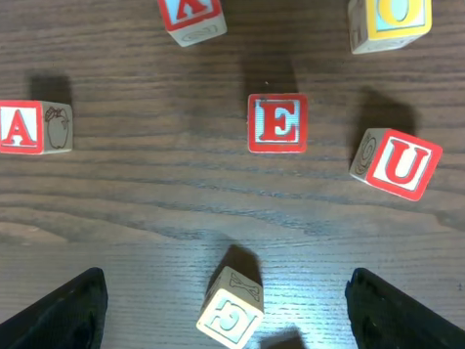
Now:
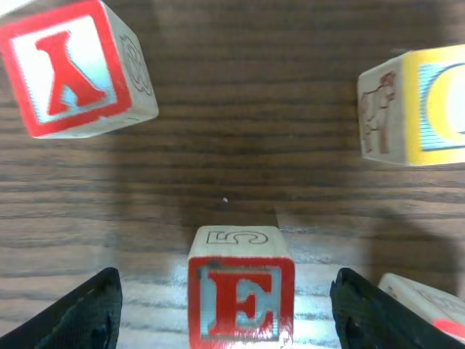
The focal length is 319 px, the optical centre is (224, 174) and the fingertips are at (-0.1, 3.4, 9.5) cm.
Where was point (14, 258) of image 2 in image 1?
[136, 125]
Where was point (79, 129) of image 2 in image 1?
[190, 29]
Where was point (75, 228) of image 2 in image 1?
[174, 104]
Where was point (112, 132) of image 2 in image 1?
[199, 43]
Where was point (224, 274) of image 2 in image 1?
[268, 104]
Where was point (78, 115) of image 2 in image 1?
[192, 19]
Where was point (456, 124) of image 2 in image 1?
[396, 15]
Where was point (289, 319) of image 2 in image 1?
[305, 132]
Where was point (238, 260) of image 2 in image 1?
[276, 96]
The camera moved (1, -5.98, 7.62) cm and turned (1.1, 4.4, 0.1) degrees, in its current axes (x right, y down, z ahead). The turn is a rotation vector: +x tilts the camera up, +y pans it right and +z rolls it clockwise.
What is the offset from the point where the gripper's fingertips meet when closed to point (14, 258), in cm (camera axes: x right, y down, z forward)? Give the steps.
Same point in image 1: (136, 125)
Lens distortion: small
Corrected for the turn = (136, 125) rotated by (-1.1, -4.4, -0.1) degrees = (109, 130)
Shift in y = 130 - 258 = -128 px
Pixels from centre = 130 - 174 = -44 px
Depth = (focal length * move down - pixels from centre * move ahead) / shift = (319 * (-5.98) - (-44) * 7.62) / (-128) = (-1907.62 - (-335.28)) / (-128) = -1572.34 / (-128) = 12.3 cm
Right of the camera = (x - centre x) * depth / focal length = (14 - 224) * 12.3 / 319 = -8.1 cm
Down from the camera = (y - centre y) * depth / focal length = (258 - 174) * 12.3 / 319 = 3.2 cm
From the fingertips = (right, down, depth) - fingertips = (-8.1, 3.2, 12.3) - (-0.1, 3.4, 9.5) = (-8.0, -0.2, 2.8) cm
Is that point where the fingertips would close? no
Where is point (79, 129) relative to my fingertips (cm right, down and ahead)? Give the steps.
Same point in image 1: (190, 29)
Lens distortion: small
Corrected for the turn = (190, 29) rotated by (-1.1, -4.4, -0.1) degrees = (165, 35)
Shift in y = 35 - 129 = -94 px
Pixels from centre = 35 - 174 = -139 px
Depth = (focal length * move down - pixels from centre * move ahead) / shift = (319 * (-5.98) - (-139) * 7.62) / (-94) = (-1907.62 - (-1059.18)) / (-94) = -848.44 / (-94) = 9.0 cm
Right of the camera = (x - centre x) * depth / focal length = (79 - 224) * 9.0 / 319 = -4.1 cm
Down from the camera = (y - centre y) * depth / focal length = (129 - 174) * 9.0 / 319 = -1.3 cm
From the fingertips = (right, down, depth) - fingertips = (-4.1, -1.3, 9.0) - (-0.1, 3.4, 9.5) = (-4.0, -4.7, -0.5) cm
Is that point where the fingertips would close? no
